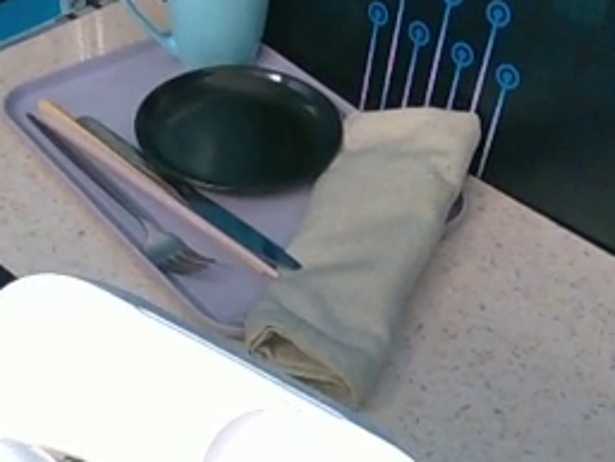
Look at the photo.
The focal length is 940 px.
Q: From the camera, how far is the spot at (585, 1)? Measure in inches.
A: 23.0 in
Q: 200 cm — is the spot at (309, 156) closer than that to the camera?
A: yes
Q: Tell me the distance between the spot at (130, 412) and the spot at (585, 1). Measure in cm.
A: 53.7 cm
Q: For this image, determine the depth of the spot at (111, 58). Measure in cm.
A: 75.8 cm
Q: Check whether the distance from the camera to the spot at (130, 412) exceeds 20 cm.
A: no
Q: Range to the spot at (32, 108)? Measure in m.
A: 0.705 m
